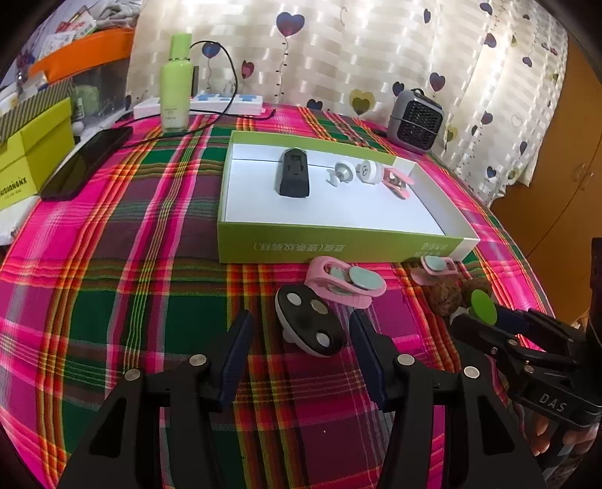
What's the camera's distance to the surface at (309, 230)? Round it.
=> 13 cm
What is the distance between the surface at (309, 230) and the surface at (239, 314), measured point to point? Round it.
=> 6 cm
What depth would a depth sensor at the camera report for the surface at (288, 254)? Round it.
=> 15 cm
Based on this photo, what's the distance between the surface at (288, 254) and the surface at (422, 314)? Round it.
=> 11 cm
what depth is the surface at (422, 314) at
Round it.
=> 16 cm
